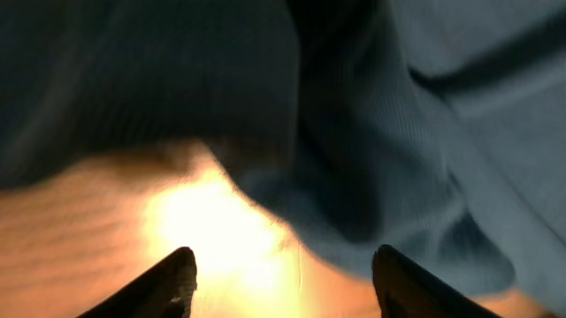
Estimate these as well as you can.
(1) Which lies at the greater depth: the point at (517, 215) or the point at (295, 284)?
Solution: The point at (517, 215).
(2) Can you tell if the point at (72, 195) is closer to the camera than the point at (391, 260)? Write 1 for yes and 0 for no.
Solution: 0
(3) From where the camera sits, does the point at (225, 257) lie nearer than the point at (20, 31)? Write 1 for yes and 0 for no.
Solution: 0
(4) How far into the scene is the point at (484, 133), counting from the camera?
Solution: Approx. 163 mm.
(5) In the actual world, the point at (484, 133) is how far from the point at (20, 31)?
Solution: Approx. 213 mm.
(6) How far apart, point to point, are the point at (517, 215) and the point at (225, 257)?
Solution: Approx. 194 mm.
